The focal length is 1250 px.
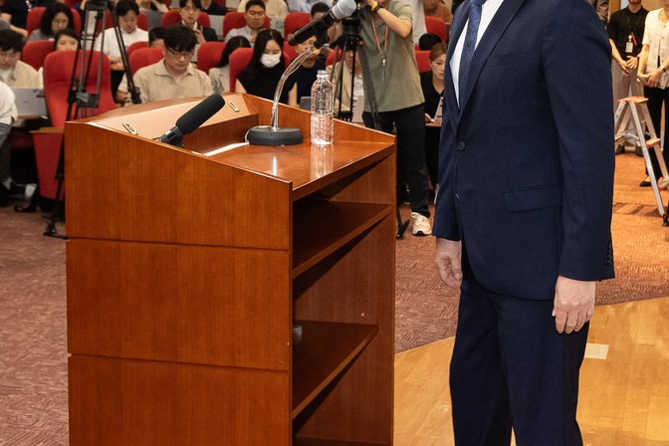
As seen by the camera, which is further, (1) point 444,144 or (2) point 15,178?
(2) point 15,178

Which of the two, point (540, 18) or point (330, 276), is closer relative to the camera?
point (540, 18)

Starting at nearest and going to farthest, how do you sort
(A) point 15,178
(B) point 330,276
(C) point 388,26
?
(B) point 330,276
(C) point 388,26
(A) point 15,178

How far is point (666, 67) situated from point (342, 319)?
5.23 m

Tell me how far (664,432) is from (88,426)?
216 centimetres

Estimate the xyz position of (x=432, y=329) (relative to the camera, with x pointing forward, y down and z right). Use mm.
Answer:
(5277, 442, 406)

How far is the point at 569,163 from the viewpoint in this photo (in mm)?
2482

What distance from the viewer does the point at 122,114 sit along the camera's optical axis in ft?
9.11

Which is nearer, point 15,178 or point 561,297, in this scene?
point 561,297

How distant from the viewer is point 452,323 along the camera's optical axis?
5399mm

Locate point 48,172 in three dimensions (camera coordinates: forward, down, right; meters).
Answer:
(7.28, -0.30, -1.70)

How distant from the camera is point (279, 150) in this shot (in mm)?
3132

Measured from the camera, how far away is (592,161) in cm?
248

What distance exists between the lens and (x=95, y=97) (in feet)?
21.8

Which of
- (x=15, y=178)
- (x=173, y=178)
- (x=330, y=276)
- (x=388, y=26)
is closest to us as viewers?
(x=173, y=178)

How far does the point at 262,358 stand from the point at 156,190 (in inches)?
15.8

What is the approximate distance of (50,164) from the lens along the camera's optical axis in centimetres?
724

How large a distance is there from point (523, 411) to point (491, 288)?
0.88ft

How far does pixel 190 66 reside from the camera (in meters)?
7.29

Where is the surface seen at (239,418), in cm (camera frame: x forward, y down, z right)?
(252, 40, -19)

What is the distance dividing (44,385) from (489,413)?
6.33 feet

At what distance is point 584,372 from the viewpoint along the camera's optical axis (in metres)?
4.74

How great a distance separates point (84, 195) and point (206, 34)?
27.4ft
